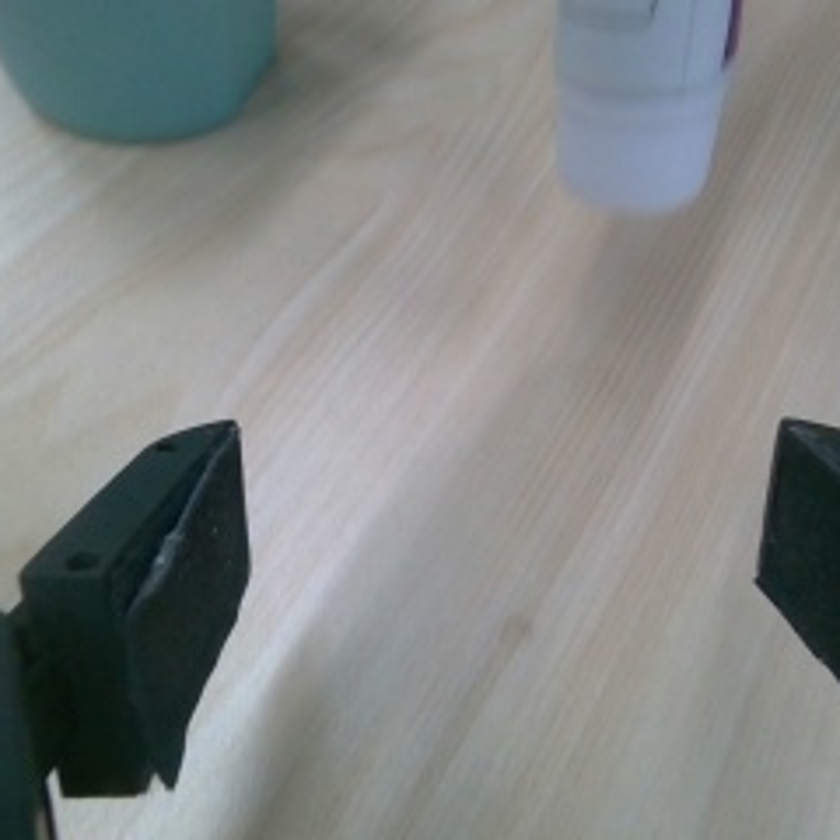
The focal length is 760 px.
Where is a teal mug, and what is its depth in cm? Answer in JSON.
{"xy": [138, 71], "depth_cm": 17.9}
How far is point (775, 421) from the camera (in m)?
0.17
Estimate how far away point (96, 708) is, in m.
0.07
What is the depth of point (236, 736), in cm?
13.0
